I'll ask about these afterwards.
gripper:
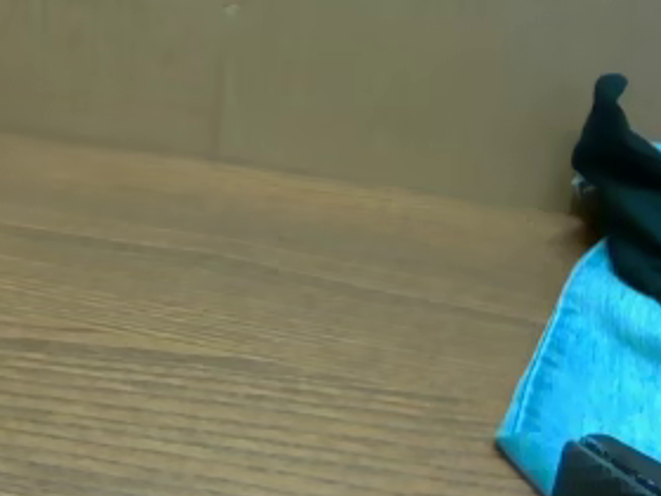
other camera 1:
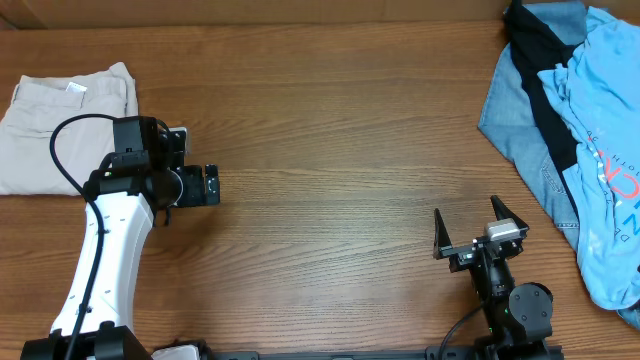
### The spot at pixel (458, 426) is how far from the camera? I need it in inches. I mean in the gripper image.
16

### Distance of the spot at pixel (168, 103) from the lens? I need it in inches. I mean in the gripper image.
24

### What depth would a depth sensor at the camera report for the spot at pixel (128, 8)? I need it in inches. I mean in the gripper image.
23

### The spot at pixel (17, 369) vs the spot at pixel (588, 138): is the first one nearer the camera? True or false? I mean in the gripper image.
true

